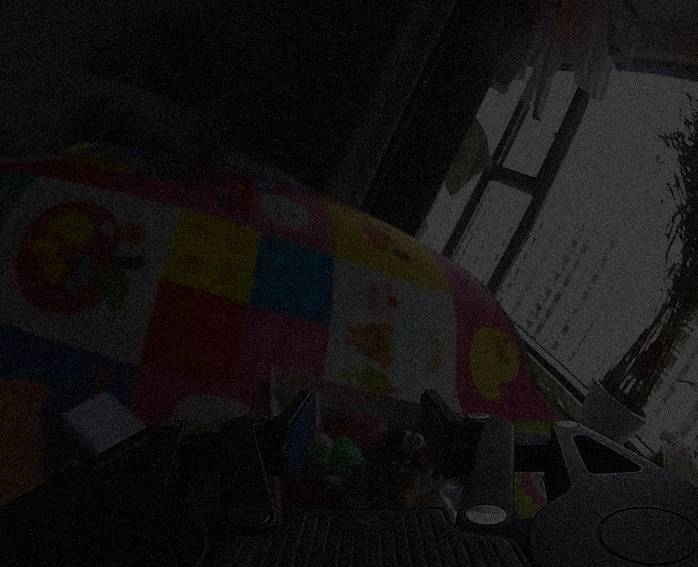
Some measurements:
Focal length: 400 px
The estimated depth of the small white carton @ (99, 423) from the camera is 9.4 inches.
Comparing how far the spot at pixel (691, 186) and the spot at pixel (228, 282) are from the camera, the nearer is the spot at pixel (228, 282).
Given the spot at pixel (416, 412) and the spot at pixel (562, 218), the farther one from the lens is the spot at pixel (562, 218).
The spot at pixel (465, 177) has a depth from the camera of 61.6 inches.
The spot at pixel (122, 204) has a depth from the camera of 15.7 inches.
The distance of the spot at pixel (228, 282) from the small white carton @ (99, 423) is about 8.7 inches.
